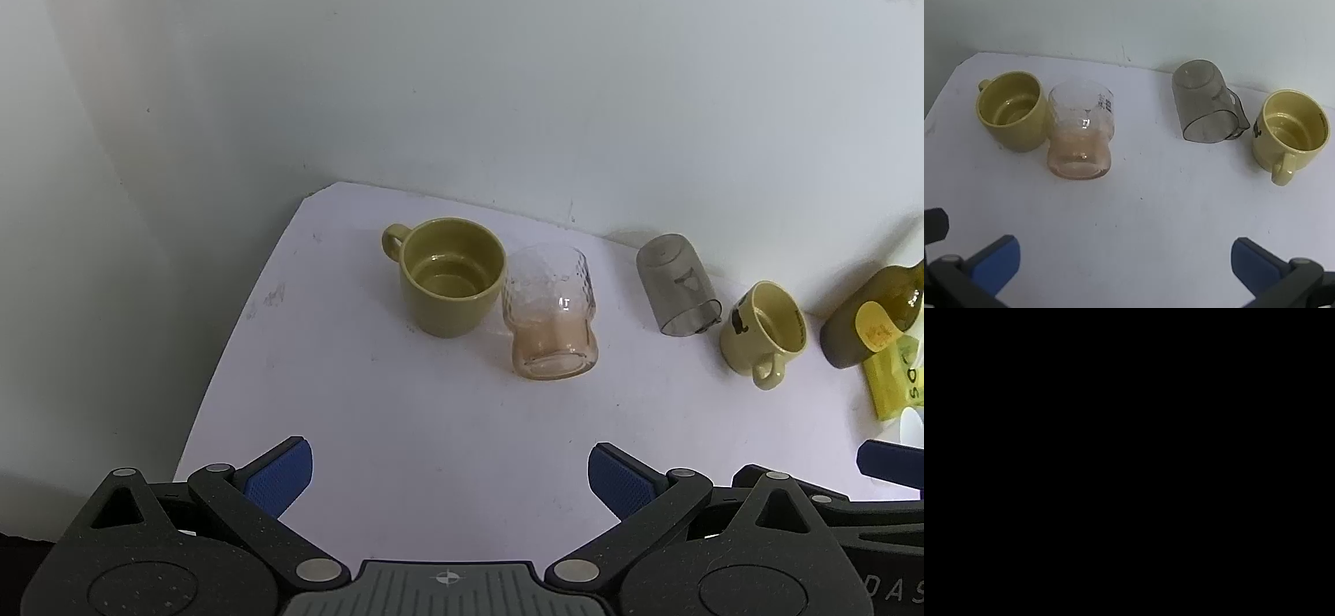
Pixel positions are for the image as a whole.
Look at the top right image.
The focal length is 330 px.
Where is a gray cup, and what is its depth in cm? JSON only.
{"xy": [1207, 110], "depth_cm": 37.5}
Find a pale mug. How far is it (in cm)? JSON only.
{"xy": [1291, 131], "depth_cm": 38.2}
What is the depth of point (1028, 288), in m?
0.346
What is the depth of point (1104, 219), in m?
0.382
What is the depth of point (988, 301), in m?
0.068
